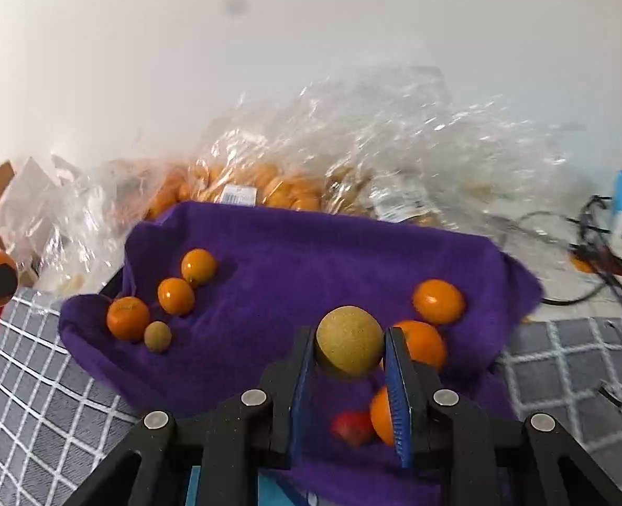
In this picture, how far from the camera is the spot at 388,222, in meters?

That's 0.273 m.

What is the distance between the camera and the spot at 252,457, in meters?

Estimated at 0.063 m.

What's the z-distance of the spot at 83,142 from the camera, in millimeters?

505 mm from the camera.

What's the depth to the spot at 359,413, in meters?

Its depth is about 0.167 m.

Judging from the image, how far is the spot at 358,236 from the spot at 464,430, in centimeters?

About 23.0 cm apart.

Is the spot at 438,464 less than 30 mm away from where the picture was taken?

Nope

